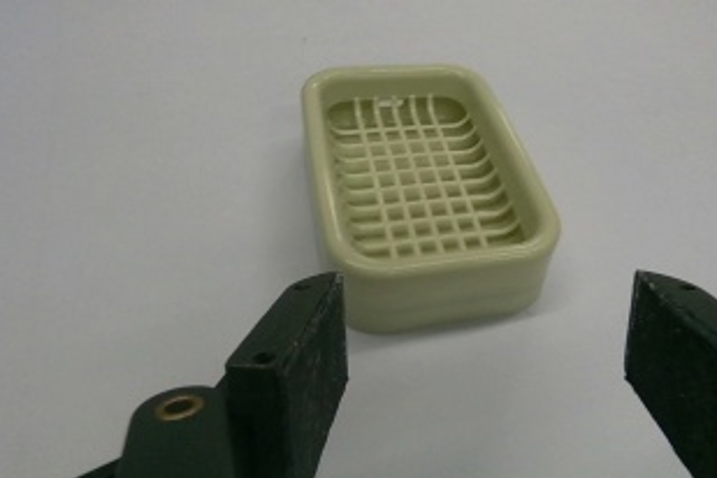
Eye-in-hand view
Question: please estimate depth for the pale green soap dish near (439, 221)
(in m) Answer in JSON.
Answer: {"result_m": 0.195}

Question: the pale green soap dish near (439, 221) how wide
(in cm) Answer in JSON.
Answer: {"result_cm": 8.3}

